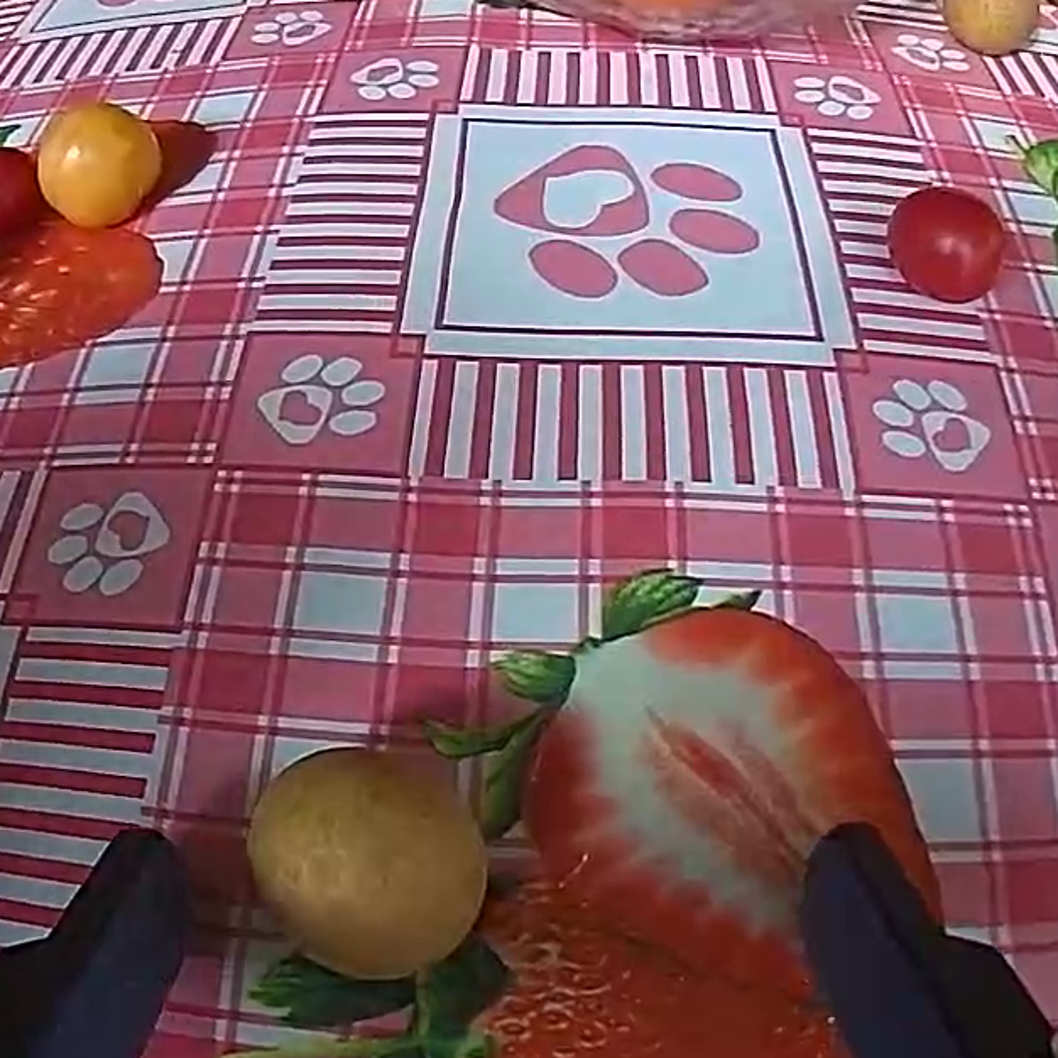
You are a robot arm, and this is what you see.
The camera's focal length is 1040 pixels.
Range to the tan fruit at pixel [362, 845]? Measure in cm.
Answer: Around 10.5 centimetres.
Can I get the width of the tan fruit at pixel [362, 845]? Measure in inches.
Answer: It's about 0.9 inches across.
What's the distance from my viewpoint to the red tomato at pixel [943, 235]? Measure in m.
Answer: Around 0.156 metres.
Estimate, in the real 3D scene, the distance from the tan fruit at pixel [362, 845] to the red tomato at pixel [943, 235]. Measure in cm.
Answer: 13.3 centimetres or so.
